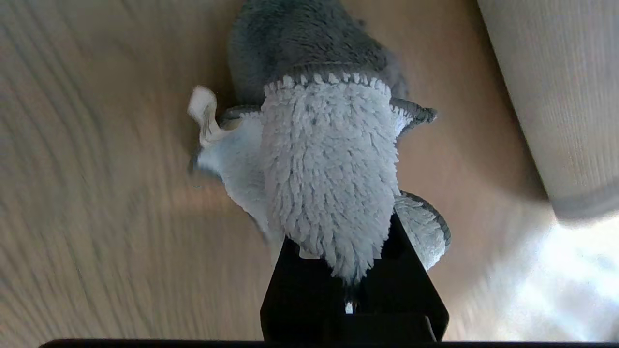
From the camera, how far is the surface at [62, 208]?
17.8 cm
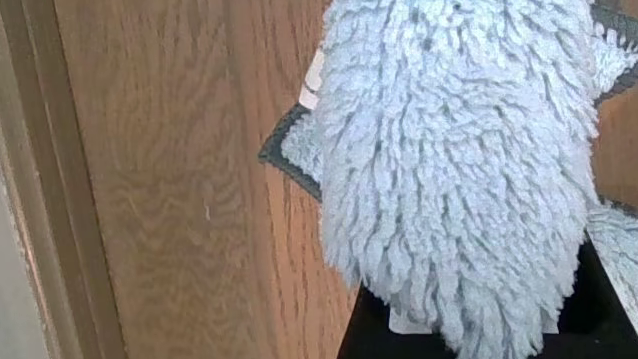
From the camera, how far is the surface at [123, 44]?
46.2 cm
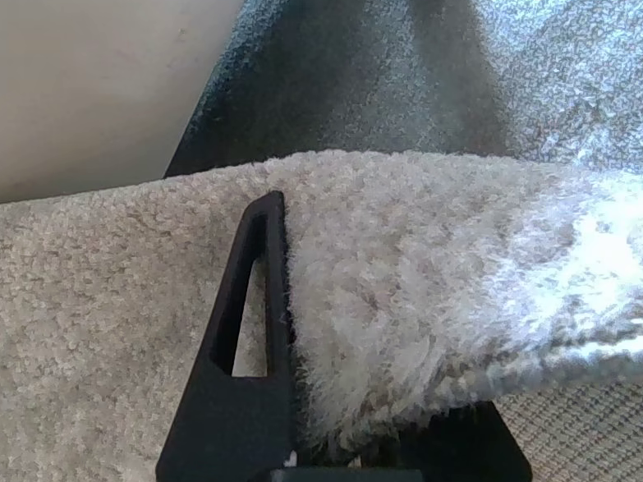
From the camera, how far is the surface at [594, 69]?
32.9 cm
